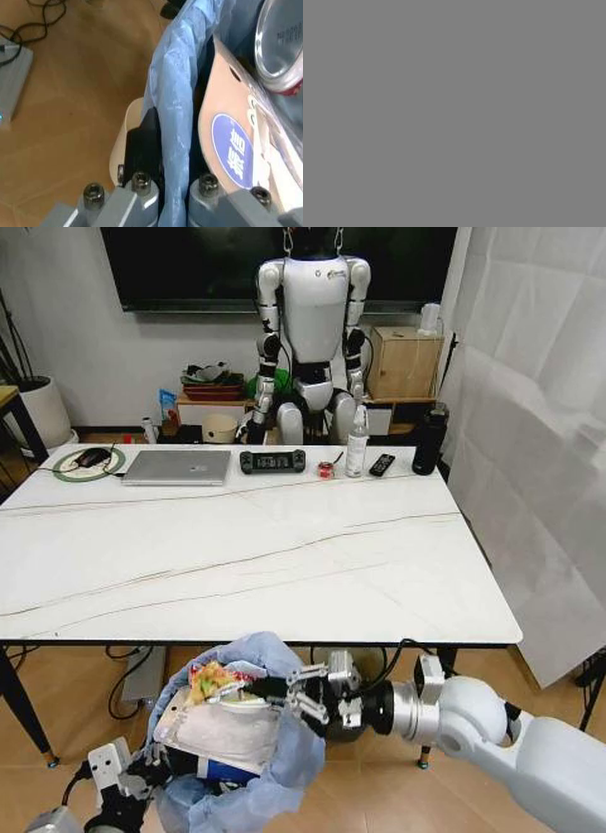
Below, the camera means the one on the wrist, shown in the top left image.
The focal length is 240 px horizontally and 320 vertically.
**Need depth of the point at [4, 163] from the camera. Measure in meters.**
0.772

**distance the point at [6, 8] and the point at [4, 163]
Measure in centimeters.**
57.3

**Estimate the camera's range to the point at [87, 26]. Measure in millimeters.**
1236

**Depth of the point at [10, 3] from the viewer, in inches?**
41.8

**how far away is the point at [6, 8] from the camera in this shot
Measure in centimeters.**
103.8

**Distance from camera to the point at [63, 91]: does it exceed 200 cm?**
Nope.

